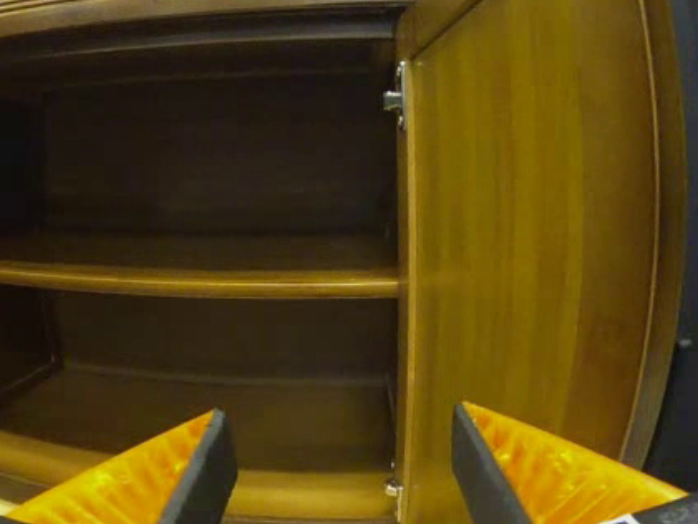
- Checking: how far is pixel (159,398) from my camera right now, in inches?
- Its depth is about 29.9 in.
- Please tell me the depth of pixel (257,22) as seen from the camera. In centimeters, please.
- The camera is 37.6 cm from pixel (257,22).
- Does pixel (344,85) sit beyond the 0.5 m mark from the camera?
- Yes
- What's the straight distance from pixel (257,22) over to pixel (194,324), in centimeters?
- ~60.5 cm
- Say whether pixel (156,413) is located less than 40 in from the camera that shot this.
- Yes
